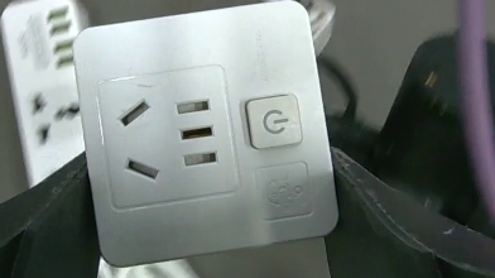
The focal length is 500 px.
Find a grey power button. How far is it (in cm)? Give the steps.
Position in the image: (273, 118)
Edge pixels: (249, 125), (299, 118)
Apparent span = √((299 - 249)² + (125 - 118)²) = 50 px
Real span ≈ 1.2 cm
Distance = focal length · real span / apparent span = 500 · 1.2 / 50 = 12.0 cm
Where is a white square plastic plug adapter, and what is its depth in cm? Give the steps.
Position in the image: (202, 115)
Edge pixels: (86, 150), (324, 114)
Apparent span = √((324 - 86)² + (150 - 114)²) = 241 px
Real span ≈ 5.8 cm
Distance = focal length · real span / apparent span = 500 · 5.8 / 241 = 12.0 cm
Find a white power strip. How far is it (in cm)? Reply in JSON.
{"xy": [41, 25], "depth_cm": 32.1}
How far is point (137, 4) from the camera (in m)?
0.383
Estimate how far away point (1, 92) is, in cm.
33.3
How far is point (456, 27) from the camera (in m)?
0.489
